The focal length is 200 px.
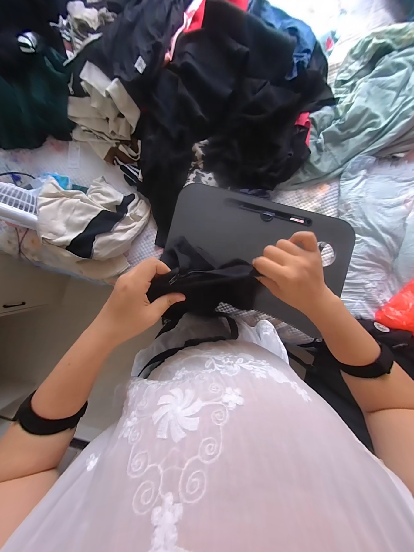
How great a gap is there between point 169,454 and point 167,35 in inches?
45.76

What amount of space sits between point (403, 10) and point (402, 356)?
1.597 metres

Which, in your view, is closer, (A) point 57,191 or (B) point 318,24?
(A) point 57,191

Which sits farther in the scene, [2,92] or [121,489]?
[2,92]

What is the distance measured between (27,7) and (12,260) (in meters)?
0.995

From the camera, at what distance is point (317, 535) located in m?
0.136

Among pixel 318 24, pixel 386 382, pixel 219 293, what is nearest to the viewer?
pixel 386 382

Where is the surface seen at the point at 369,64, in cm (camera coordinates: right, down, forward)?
(73.7, -95.8, 89.2)

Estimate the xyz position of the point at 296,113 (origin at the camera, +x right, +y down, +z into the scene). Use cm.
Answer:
(37.3, -68.1, 82.3)

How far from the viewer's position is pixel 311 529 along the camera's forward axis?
0.138 m

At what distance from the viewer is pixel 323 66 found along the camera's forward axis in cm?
84.4

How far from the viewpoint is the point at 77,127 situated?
34.22 inches

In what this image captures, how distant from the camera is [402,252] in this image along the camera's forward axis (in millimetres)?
856

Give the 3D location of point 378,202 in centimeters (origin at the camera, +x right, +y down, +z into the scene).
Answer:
(75.7, -32.4, 86.9)

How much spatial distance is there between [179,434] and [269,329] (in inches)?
14.21

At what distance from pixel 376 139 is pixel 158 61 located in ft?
3.052

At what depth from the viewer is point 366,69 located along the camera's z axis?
89.9cm

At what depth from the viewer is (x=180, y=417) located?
0.674 ft

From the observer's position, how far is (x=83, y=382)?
26.5 centimetres

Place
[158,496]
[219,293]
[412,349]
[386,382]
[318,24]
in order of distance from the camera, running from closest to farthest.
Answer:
[158,496] → [386,382] → [219,293] → [412,349] → [318,24]

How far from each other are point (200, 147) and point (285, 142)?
38.3 cm

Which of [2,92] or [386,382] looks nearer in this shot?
[386,382]

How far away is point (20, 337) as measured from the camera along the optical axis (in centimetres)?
139.0
